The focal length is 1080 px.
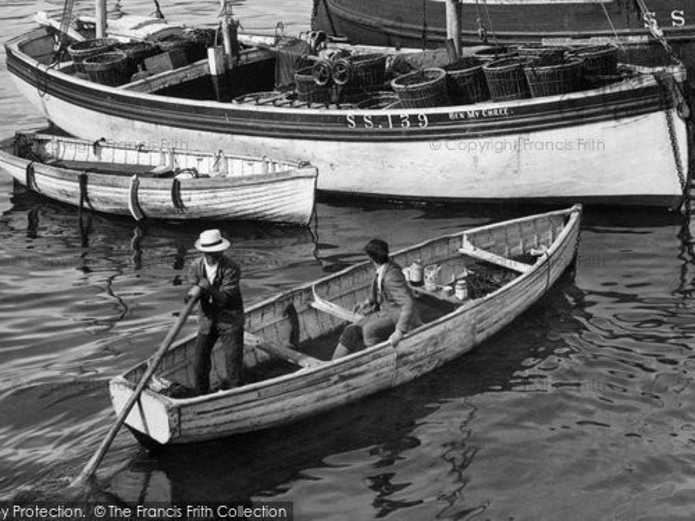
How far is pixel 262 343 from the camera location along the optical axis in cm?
1431

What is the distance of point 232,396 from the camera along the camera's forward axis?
1282cm

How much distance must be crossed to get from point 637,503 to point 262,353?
215 inches

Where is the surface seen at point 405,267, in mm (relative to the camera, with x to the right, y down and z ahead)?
(913, 110, 17062)

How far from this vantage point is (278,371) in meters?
14.9

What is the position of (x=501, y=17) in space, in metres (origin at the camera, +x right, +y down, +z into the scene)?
(3.96, -6.27, 27.84)

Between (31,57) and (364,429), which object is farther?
(31,57)

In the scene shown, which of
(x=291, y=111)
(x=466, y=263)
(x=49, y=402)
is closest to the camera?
(x=49, y=402)

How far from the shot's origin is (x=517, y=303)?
53.2 ft

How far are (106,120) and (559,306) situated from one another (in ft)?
41.0

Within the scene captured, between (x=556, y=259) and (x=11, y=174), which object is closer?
(x=556, y=259)

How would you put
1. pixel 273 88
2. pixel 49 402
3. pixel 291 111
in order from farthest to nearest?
pixel 273 88
pixel 291 111
pixel 49 402

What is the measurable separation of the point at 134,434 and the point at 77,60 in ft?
50.1

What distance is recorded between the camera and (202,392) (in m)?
13.4

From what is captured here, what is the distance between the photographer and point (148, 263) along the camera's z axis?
20105 mm

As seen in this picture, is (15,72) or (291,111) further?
(15,72)

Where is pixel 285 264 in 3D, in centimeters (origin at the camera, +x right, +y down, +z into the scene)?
(-114, 8, 1977)

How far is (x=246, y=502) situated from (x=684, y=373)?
6.43 meters

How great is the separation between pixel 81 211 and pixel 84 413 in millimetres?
8252

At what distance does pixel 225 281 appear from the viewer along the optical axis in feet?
43.3

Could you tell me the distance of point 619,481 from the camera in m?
12.6

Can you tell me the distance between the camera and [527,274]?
16.2 m

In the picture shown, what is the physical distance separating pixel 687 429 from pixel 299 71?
1264cm
